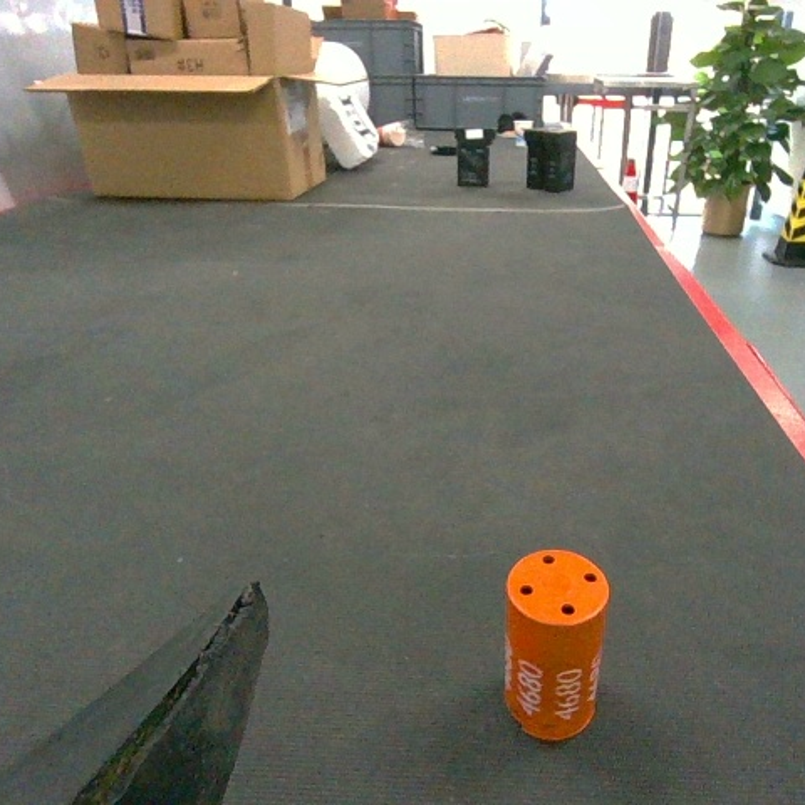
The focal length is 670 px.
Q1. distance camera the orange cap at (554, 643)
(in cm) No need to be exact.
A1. Approximately 28 cm.

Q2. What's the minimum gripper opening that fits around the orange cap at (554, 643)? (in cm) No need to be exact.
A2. Approximately 4 cm.

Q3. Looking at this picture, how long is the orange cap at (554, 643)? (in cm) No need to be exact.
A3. Approximately 9 cm.

